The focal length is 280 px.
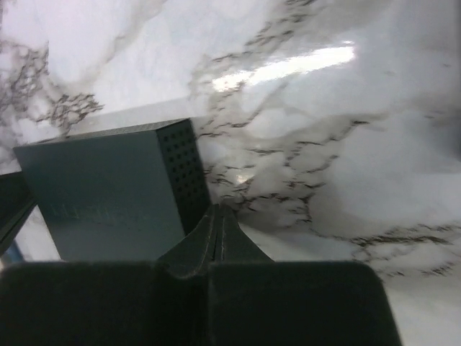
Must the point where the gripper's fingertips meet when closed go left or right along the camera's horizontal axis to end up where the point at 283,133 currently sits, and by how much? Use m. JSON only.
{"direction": "right", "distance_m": 0.028}

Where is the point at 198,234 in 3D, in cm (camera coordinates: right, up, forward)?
(-1.2, -2.1, 10.1)

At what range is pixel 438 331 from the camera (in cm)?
11.5

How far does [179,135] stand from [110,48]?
0.068 m

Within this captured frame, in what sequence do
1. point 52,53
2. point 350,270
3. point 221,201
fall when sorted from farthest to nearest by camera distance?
point 52,53 → point 221,201 → point 350,270

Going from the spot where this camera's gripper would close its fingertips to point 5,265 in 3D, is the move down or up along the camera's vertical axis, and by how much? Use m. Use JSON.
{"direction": "down", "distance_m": 0.107}

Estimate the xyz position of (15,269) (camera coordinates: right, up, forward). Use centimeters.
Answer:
(-2.6, -1.1, 3.3)

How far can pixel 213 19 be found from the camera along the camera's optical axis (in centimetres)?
11.7

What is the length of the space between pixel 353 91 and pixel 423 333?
0.346ft

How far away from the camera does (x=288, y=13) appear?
4.00 inches

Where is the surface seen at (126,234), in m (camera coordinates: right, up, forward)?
(-0.063, -0.036, 0.167)

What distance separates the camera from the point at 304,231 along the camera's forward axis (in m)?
0.131

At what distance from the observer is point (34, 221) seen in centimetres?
30.7

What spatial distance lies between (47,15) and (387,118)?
0.198 meters

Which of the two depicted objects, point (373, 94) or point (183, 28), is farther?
point (183, 28)

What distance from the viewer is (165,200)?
13.7 cm

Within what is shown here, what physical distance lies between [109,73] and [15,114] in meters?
0.139

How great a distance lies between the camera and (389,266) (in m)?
0.116

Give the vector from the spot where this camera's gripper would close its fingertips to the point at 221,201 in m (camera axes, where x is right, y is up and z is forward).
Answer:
(0.000, 0.005, 0.002)

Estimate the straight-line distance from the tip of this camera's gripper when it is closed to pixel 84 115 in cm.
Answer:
11.7

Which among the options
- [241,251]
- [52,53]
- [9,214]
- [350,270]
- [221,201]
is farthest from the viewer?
[9,214]

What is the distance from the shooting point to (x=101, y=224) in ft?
0.588

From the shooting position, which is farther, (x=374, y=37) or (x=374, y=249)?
(x=374, y=249)

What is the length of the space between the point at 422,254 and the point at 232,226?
2.89 inches

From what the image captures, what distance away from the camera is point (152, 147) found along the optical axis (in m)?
0.128

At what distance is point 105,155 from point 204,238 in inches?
3.28

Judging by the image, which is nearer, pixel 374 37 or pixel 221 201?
pixel 374 37
